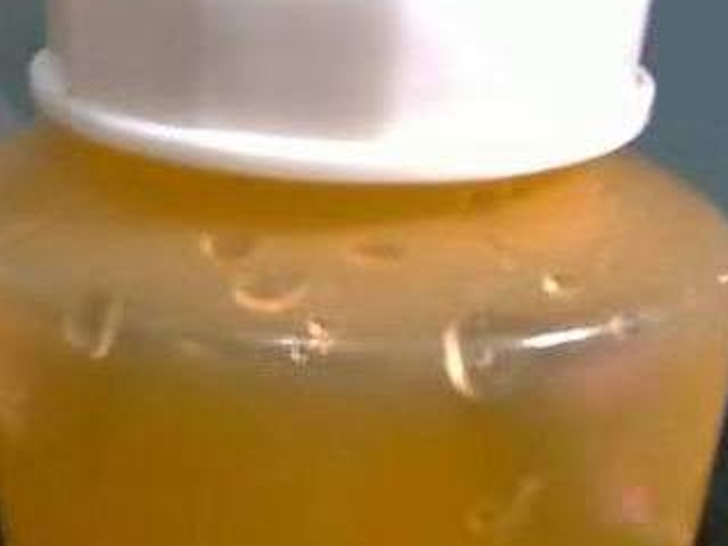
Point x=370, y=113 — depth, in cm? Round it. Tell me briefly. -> Its depth is about 5 cm.
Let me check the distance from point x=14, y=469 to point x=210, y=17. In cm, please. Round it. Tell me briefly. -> Best guess: 3 cm.
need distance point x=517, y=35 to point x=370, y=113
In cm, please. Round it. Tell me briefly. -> Around 1 cm, point to point.
